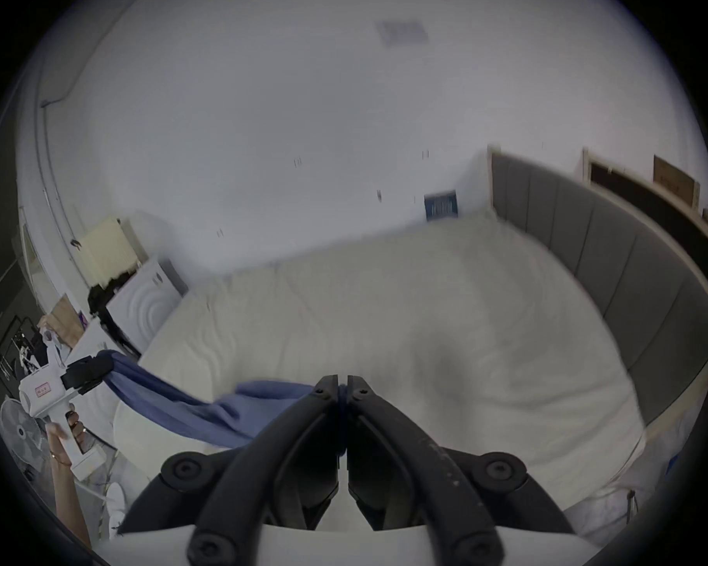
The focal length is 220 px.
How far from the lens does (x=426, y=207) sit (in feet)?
3.525

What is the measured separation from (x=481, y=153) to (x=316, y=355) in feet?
3.852

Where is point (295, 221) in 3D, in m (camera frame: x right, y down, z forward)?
(-0.320, -0.334, 1.146)

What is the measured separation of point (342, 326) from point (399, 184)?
761 mm

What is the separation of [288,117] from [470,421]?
127.7 cm

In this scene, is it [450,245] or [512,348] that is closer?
[512,348]

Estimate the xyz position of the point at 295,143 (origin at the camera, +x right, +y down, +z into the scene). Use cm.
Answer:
(-27.9, -67.2, 90.0)

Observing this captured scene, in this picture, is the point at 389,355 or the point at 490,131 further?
the point at 490,131

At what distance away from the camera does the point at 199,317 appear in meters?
0.940

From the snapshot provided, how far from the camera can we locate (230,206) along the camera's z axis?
1.088 meters

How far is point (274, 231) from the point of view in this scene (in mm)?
1180

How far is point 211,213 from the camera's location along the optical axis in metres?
1.109

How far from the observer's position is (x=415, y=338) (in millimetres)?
551

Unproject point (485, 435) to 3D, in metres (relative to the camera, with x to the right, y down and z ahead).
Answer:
(0.257, 0.294, 0.313)

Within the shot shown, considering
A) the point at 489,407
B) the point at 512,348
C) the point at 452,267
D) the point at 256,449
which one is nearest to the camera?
the point at 256,449

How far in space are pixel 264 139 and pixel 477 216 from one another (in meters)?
1.116

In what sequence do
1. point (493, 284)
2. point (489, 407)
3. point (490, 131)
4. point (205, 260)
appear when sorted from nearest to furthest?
point (489, 407), point (493, 284), point (490, 131), point (205, 260)

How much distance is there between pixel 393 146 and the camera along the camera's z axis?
904 mm

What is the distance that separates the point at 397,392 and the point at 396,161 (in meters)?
0.972

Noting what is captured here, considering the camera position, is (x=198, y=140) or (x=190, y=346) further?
(x=198, y=140)

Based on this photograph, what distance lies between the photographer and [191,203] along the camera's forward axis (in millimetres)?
1064

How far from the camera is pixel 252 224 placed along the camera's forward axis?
1154 mm

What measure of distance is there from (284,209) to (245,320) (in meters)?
0.624
